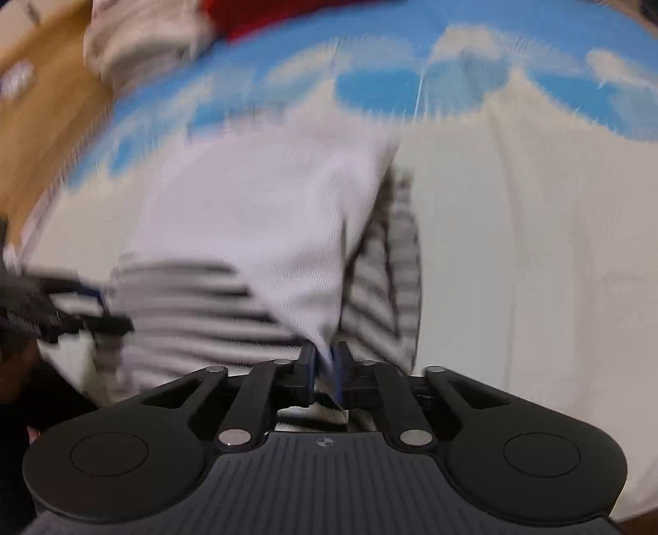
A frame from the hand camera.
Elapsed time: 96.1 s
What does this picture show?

A black gripper is pinching a white piece of fabric that lies over a grey and dark striped one on a cream and blue cover.

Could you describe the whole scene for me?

A black two-fingered gripper reaches in from the bottom and holds the edge of a white cloth resting on striped fabric. They lie on a cream cover with a blue pattern across the top, and another dark gripper-like device is partly visible at the left. Some folded pale fabric and something red sit near the top, beside a brown wooden-looking surface.

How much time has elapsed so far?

The elapsed time is 96.1 seconds.

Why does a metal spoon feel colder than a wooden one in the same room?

Metal conducts heat away from your hand faster than wood does.

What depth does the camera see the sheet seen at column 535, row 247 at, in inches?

~7.9 inches

